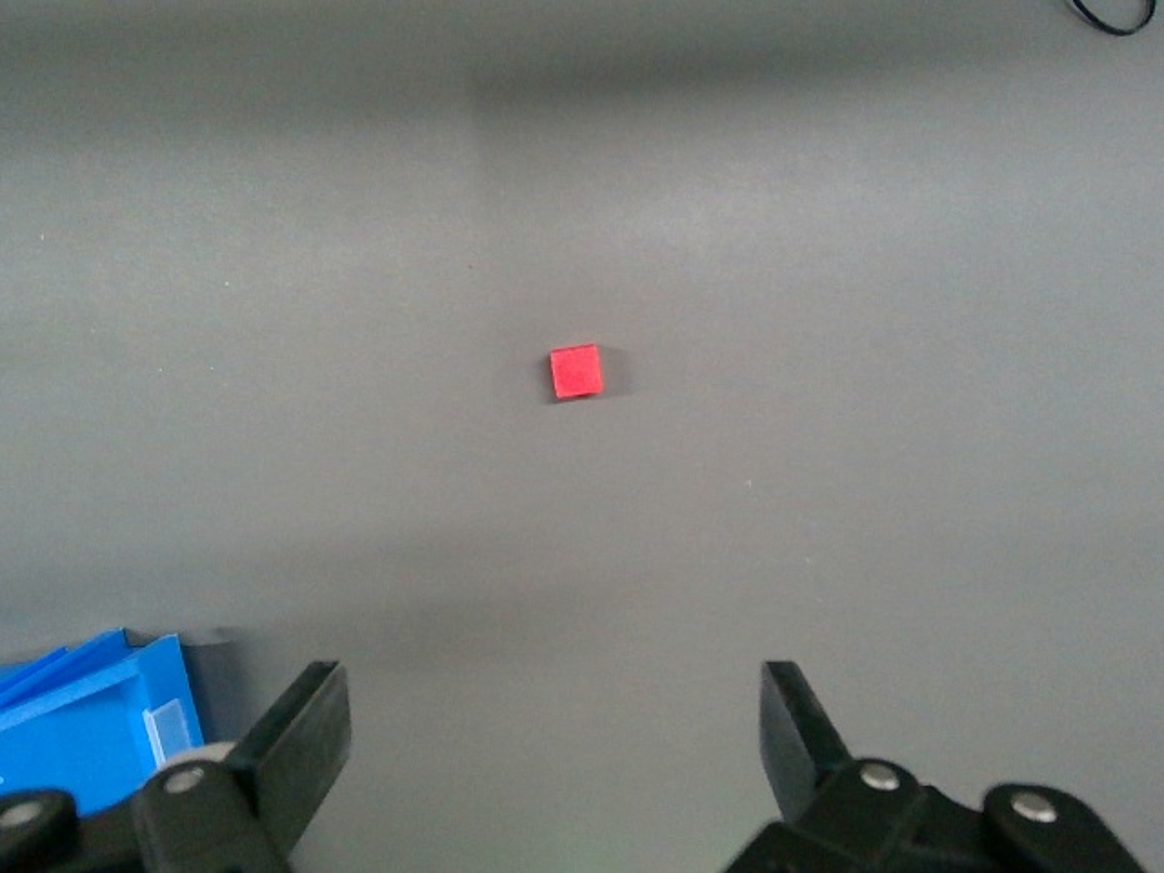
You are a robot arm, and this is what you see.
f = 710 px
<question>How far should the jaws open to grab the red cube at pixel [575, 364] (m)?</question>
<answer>0.037 m</answer>
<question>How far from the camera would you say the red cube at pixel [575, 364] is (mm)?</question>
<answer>547 mm</answer>
